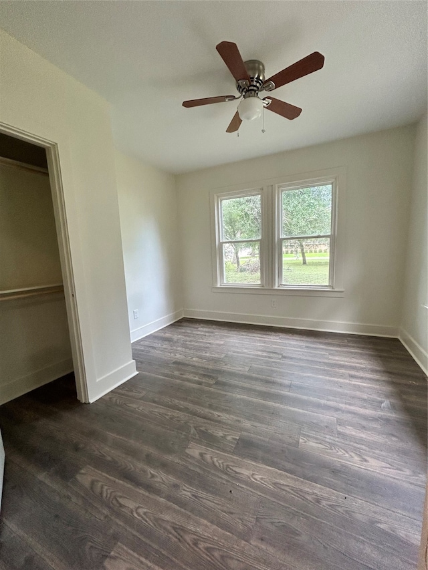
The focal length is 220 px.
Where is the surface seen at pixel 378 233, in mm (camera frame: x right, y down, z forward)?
(2165, -676, 2896)

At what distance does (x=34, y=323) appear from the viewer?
2225 mm

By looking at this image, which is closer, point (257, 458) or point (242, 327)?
point (257, 458)

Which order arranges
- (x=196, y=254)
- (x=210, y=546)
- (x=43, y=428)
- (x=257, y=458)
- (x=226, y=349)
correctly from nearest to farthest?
1. (x=210, y=546)
2. (x=257, y=458)
3. (x=43, y=428)
4. (x=226, y=349)
5. (x=196, y=254)

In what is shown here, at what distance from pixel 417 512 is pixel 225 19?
9.45 ft

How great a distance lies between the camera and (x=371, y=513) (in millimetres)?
1045

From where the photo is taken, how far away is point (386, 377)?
2.10 metres

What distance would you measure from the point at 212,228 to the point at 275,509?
349 centimetres

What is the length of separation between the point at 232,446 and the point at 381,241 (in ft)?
9.88

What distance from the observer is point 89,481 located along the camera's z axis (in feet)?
4.05

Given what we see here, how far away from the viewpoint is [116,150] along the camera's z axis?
2.92 m

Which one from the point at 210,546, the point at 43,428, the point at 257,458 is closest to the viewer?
the point at 210,546

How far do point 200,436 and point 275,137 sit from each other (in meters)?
3.25

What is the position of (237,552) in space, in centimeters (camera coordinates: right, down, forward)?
(10, 112, 92)

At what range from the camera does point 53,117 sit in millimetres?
1629

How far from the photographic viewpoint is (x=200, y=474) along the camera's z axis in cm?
126

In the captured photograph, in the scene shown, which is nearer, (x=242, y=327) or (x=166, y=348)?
(x=166, y=348)

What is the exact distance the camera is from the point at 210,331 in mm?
3496

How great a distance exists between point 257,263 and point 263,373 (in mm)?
1915

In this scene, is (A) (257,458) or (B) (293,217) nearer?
(A) (257,458)

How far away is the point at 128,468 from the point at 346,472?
4.14ft

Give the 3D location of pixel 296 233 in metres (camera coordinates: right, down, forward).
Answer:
(1.26, -0.78, 3.36)

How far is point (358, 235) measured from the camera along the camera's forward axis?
2990 millimetres
